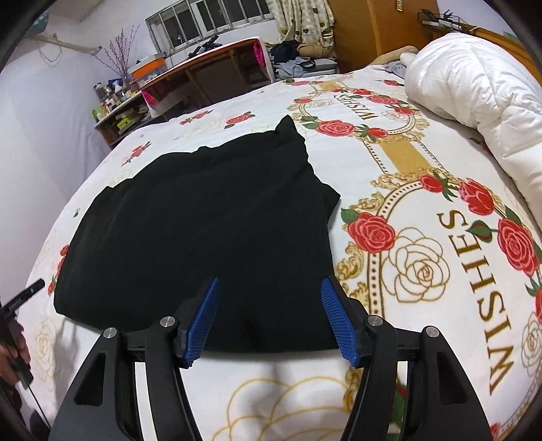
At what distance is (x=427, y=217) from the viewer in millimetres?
235

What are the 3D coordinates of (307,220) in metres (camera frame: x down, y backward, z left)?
(-0.007, -0.201, -0.037)

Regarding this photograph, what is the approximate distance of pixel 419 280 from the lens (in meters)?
0.186

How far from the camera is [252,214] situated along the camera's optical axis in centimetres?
21.0

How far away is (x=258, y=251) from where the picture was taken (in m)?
0.187

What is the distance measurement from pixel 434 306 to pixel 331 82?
0.938 m

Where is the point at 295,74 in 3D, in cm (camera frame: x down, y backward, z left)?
(-104.4, -114.0, -17.8)

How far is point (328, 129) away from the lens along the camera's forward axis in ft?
1.451

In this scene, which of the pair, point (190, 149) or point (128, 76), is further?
point (128, 76)

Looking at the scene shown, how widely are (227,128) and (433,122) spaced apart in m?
0.619

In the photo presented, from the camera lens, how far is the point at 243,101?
0.795m

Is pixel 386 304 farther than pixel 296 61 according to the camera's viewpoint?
No

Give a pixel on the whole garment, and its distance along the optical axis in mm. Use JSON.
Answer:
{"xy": [203, 231], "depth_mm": 210}

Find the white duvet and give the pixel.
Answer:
[474, 95]

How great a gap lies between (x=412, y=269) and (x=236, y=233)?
203 mm

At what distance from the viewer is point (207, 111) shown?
85.5 centimetres

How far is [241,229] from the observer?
20.1 centimetres

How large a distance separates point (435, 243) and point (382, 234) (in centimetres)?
7.8
